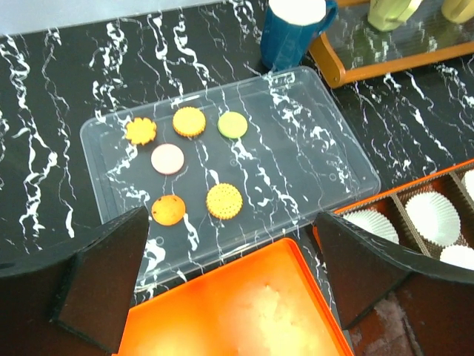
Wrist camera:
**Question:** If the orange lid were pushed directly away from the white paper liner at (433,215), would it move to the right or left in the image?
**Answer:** left

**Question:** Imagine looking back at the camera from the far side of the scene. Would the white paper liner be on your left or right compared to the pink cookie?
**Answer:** left

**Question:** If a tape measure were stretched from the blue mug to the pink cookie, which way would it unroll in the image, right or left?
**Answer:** left

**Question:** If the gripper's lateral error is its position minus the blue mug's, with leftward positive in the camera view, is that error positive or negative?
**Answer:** positive

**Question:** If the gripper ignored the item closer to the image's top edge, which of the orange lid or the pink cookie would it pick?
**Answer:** the orange lid

